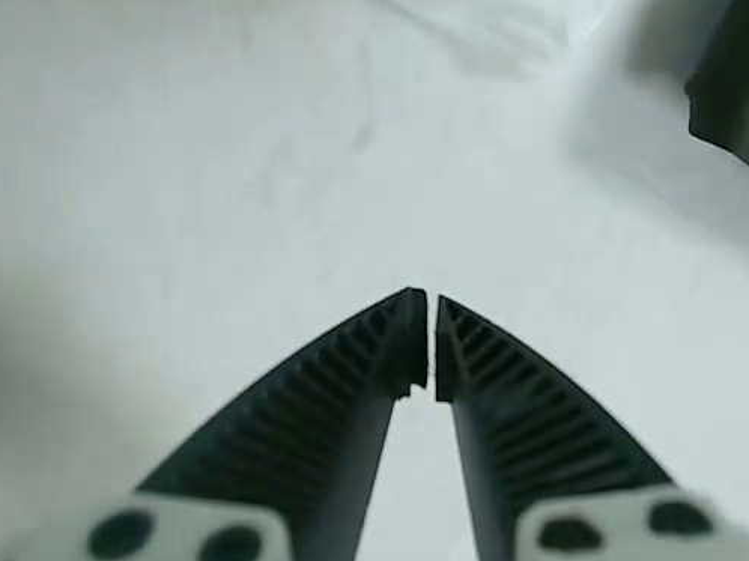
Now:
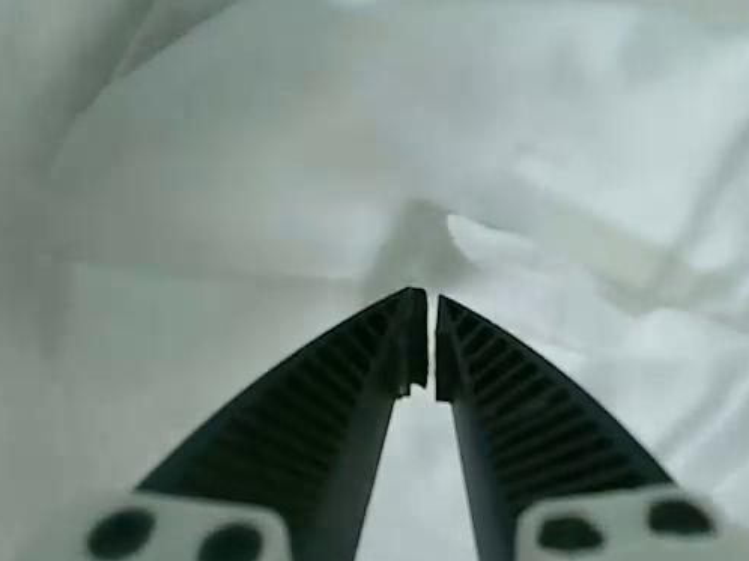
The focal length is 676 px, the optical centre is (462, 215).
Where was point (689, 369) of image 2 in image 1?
out of view
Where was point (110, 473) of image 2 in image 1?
[22, 73]
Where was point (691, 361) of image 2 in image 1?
out of view
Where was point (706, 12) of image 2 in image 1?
out of view
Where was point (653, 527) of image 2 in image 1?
on the gripper
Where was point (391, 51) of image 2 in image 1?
out of view
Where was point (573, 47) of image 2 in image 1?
out of view
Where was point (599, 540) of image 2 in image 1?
on the gripper
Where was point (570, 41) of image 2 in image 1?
out of view
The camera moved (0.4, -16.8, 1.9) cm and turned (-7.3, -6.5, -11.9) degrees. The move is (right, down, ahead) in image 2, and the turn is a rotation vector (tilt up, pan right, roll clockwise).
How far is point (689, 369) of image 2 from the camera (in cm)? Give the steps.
In image 1: out of view, so can't triangulate
Depth ≈ 19.3 cm
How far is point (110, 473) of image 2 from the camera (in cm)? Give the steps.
In image 1: (22, 73)
Lens distortion: small
Corrected for the turn = (22, 73) rotated by (7.3, 6.5, 11.9) degrees = (154, -87)
Disparity in y = -87 − 473 = -560 px
Pixels from centre = -87 − 215 = -302 px
Depth = (focal length × move down − pixels from centre × move ahead) ÷ disparity = (676 × (-16.8) − (-302) × 1.9) ÷ (-560) = (-11356.8 − (-573.8)) ÷ (-560) = -10783 ÷ (-560) = 19.3 cm
